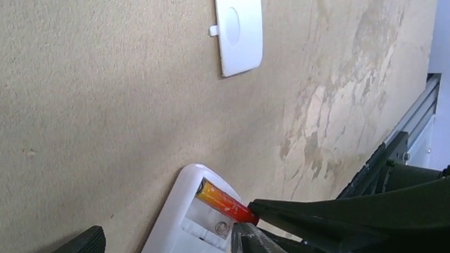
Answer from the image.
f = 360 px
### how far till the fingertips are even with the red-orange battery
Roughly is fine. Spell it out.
three centimetres

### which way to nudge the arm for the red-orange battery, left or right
right

